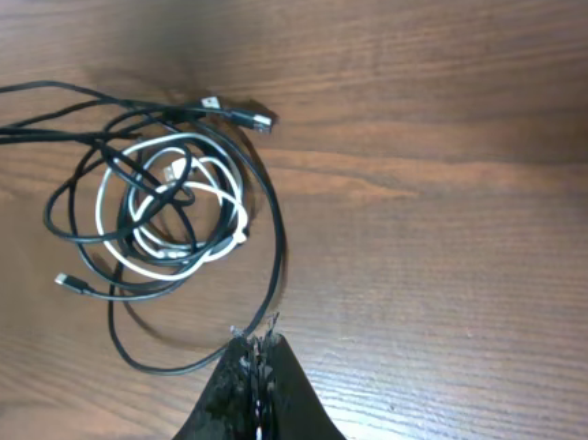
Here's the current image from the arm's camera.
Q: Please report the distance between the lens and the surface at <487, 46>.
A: 11.2 inches
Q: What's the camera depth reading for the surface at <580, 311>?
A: 9.7 inches
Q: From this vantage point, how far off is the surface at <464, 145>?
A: 11.0 inches
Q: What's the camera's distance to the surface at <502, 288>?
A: 10.3 inches
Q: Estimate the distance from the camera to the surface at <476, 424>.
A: 10.0 inches
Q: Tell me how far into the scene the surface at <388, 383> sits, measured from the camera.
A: 10.7 inches
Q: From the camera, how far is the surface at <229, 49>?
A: 13.8 inches
